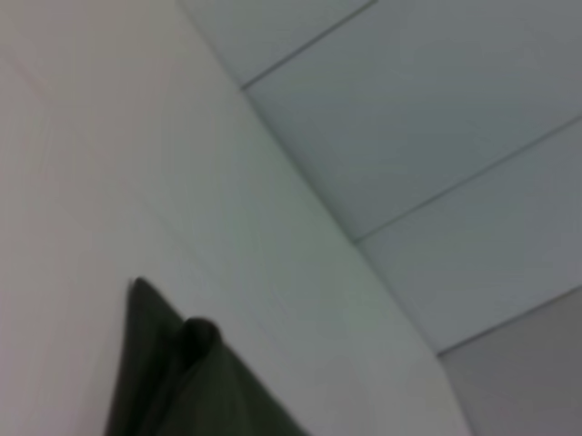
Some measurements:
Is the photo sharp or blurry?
Blurry
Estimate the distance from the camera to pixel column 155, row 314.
31.8 cm
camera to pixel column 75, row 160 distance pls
33.7 cm
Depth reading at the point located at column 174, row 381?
29.6 cm
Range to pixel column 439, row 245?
109.6 cm
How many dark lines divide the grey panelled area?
Three
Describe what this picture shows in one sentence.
A blurry, tilted view of a plain pale surface beside grey panels divided by darker lines, with a dark greenish-black shape poking in at the bottom.
